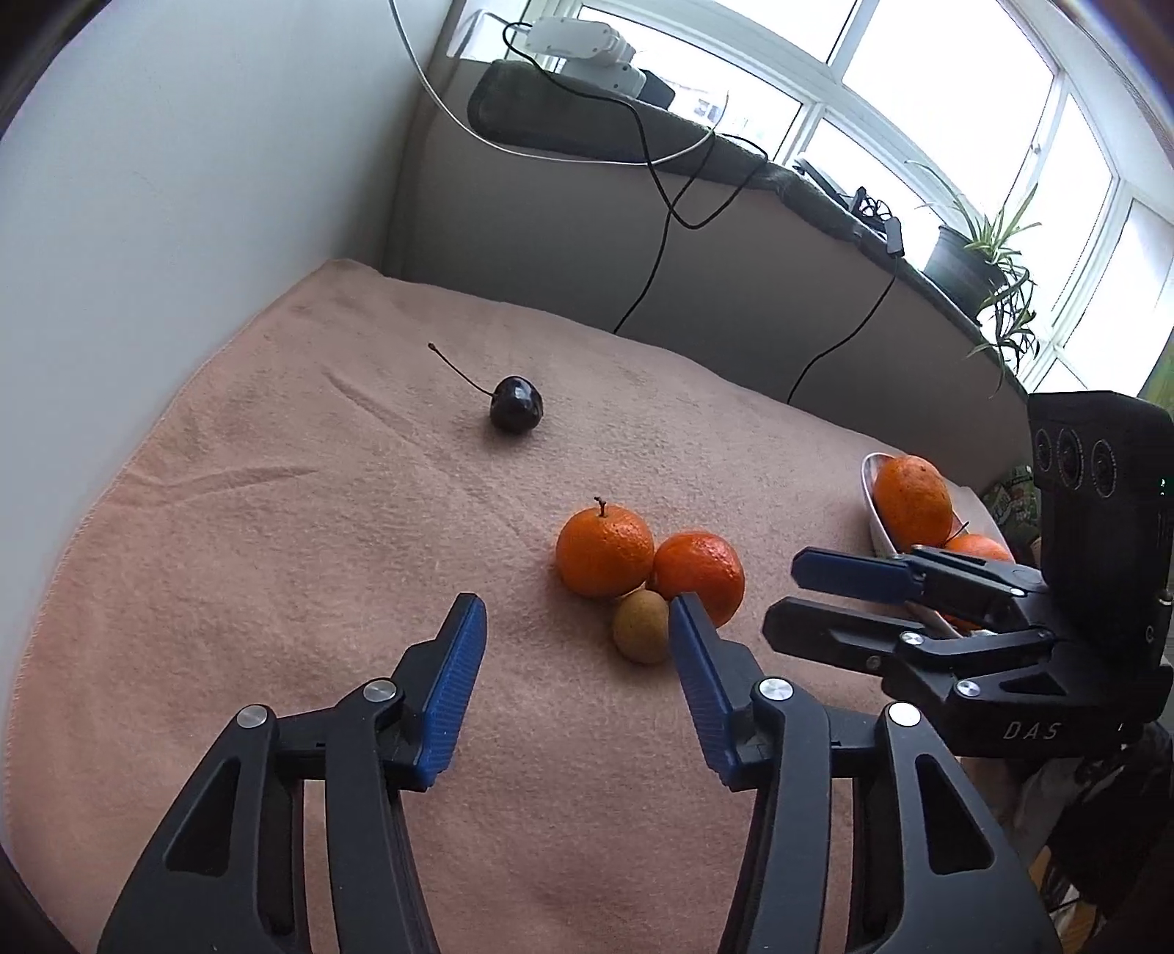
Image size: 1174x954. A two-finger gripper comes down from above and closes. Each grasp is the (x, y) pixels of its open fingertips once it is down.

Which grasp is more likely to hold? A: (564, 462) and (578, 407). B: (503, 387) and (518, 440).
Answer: B

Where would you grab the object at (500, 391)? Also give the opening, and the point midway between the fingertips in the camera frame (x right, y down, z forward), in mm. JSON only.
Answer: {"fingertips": [[468, 398], [561, 427]], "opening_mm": 48, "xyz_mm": [-31, -37, 219]}

